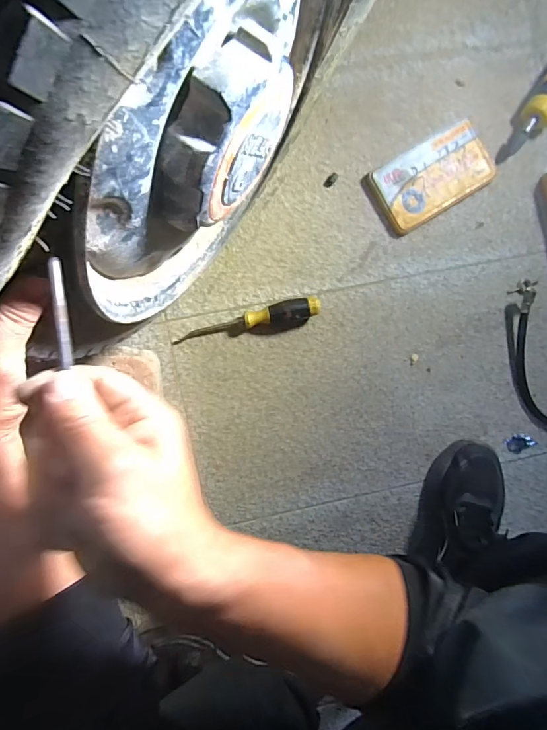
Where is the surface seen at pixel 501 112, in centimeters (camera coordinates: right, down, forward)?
(32.9, -36.4, 58.3)

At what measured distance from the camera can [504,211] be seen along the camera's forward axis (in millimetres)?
583

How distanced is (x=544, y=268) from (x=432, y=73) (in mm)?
319

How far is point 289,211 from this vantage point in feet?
1.840

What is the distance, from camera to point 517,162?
1.915 feet

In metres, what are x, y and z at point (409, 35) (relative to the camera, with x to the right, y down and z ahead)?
(0.189, -0.458, 0.561)

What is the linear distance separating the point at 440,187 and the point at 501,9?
0.268m

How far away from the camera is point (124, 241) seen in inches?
10.97

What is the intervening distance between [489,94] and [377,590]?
66.5 centimetres

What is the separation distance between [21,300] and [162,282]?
0.181m

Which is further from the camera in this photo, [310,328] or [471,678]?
[310,328]

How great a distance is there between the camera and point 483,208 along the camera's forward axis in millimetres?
584

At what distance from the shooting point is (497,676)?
0.216 metres

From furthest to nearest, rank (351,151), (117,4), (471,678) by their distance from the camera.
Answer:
(351,151), (471,678), (117,4)

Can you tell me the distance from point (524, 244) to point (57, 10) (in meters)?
0.649

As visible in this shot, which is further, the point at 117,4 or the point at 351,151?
the point at 351,151

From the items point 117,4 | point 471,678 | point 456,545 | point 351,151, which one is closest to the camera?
point 117,4

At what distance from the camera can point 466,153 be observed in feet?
1.869

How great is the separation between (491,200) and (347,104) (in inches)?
9.69

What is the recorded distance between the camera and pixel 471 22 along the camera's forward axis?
57.1 centimetres

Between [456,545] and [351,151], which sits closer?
[456,545]

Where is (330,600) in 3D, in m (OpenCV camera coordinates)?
(0.034, 0.139, 0.239)

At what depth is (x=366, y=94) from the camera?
0.561m
